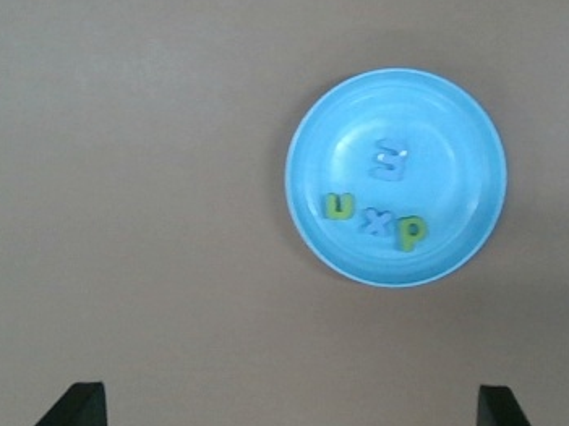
Question: For a 50 centimetres opening, is the blue plate narrow enough? Answer yes or no.
Answer: yes

Question: camera to the blue plate distance pls
Answer in cm. Digits only.
Answer: 59.0

